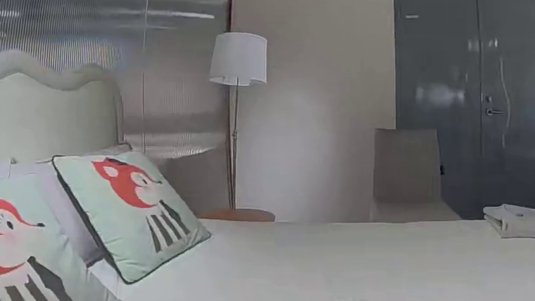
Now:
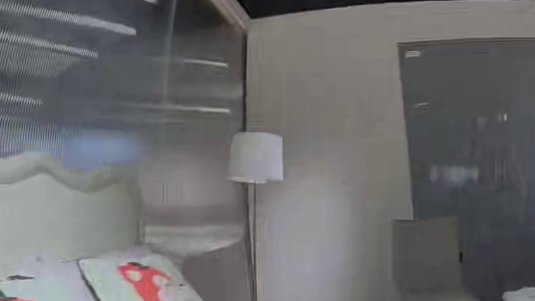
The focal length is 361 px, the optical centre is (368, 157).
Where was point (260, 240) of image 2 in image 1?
[240, 144]
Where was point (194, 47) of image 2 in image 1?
out of view
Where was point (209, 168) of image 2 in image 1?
[192, 73]
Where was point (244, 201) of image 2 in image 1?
[226, 105]
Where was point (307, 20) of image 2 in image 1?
out of view
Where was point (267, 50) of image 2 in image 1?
out of view
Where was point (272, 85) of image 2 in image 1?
out of view
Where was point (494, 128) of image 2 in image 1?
[484, 49]
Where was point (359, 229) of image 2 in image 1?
[340, 138]
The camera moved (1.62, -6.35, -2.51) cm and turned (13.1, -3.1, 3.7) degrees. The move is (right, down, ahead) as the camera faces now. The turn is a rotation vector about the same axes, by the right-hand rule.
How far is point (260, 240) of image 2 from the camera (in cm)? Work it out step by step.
Match in image 1: (240, 144)
Lens distortion: small
With the camera's turn undone = (240, 144) rotated by (-13.1, 3.1, -3.7) degrees = (261, 235)
Parallax in y = 235 − 240 = -5 px, too small to triangulate
Depth ≈ 282.8 cm
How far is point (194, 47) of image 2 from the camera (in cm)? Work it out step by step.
Match in image 1: out of view, so can't triangulate
Depth ≈ 222.8 cm
